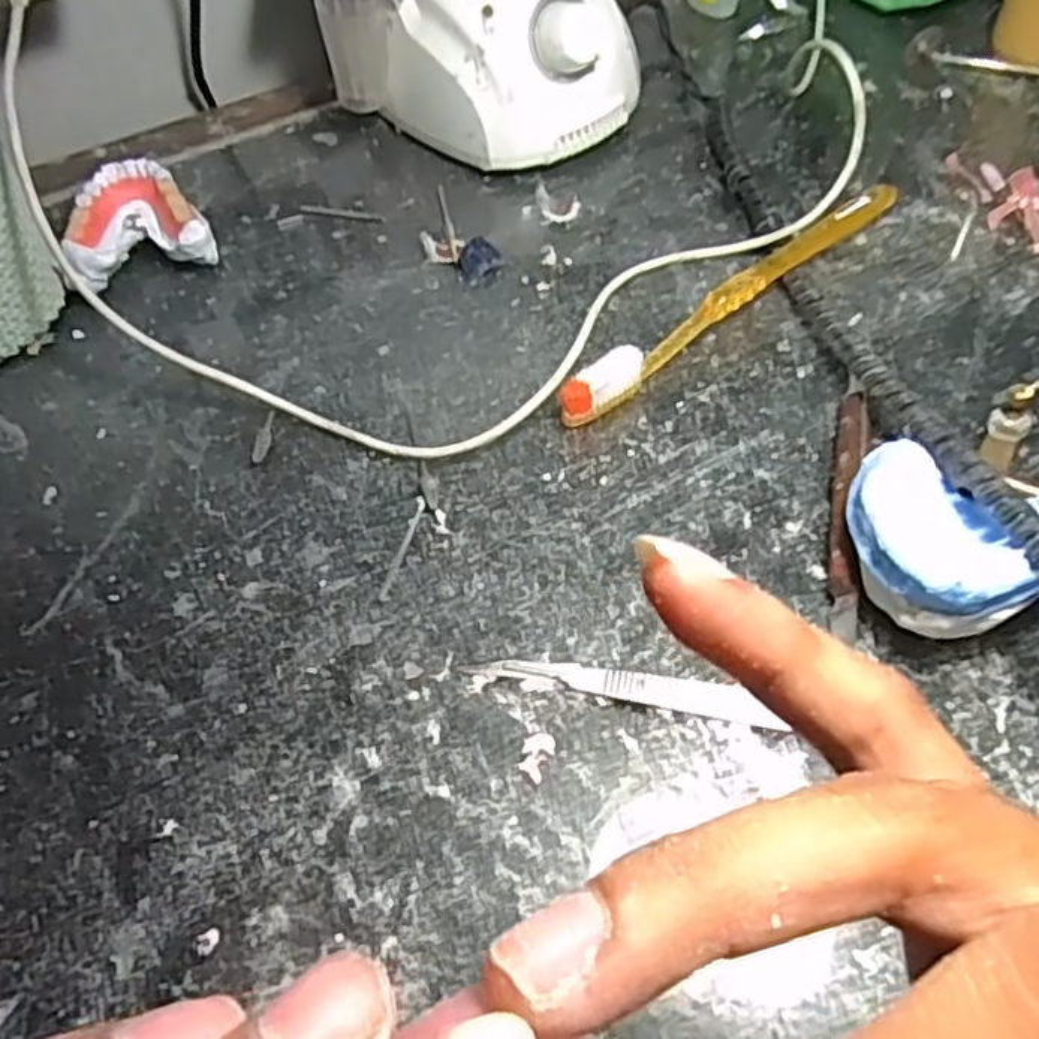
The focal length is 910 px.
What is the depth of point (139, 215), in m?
0.39
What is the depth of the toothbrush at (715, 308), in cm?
37.4
